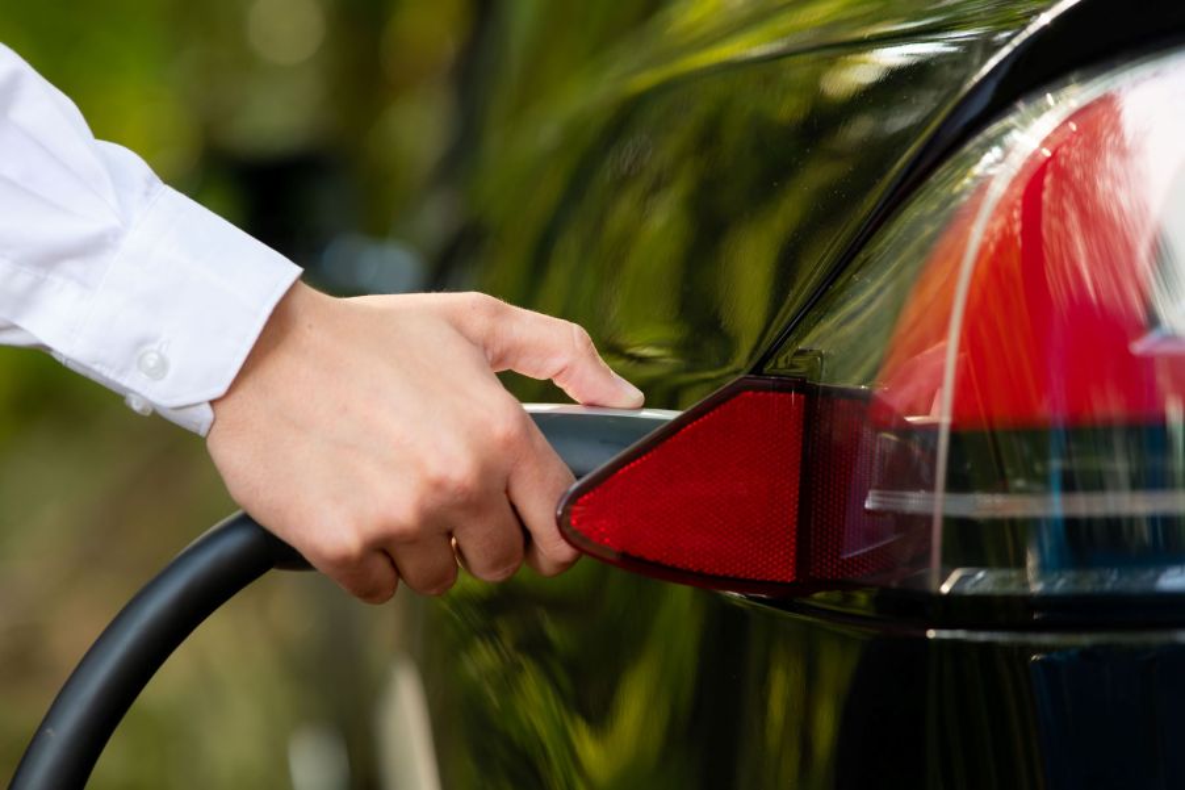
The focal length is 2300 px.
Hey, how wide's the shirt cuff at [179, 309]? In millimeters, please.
80
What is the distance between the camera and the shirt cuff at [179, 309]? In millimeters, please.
892
